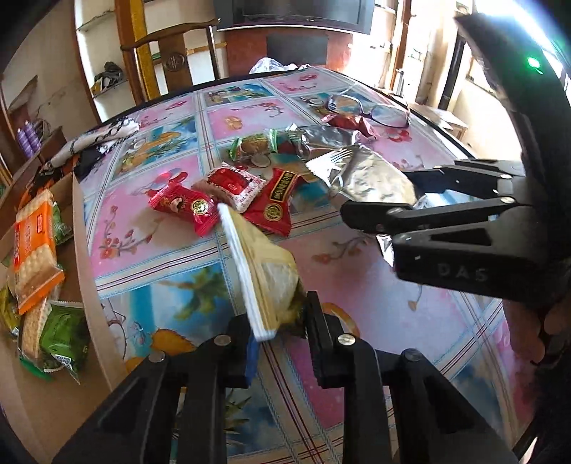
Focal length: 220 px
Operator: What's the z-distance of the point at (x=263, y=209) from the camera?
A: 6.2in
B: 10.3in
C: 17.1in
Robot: A
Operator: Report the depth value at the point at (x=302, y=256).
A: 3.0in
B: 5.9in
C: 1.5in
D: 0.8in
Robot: B
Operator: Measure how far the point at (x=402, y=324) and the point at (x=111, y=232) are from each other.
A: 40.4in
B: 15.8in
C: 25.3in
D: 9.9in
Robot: D
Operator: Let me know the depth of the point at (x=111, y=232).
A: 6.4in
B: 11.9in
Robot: A
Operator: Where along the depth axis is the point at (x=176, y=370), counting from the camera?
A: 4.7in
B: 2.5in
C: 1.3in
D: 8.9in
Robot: B
